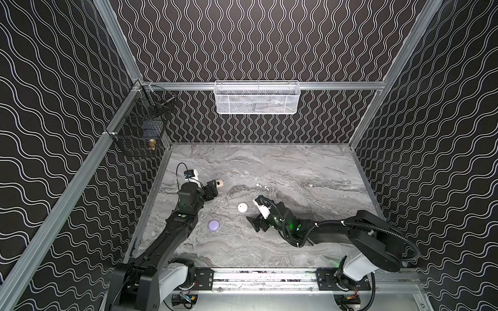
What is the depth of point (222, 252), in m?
0.831
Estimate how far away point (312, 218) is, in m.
0.929
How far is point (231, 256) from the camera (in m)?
0.819
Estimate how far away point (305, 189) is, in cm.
102.6
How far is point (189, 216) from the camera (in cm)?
63.3
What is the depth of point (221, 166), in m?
1.114
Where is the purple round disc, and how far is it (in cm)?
(213, 225), 88.9 cm
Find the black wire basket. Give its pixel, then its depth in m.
(143, 124), 0.925 m
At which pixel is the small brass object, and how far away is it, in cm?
(152, 141), 83.2 cm
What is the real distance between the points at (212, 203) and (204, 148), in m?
0.390
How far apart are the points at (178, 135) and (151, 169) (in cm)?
27.5
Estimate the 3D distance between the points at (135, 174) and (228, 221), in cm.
49.6
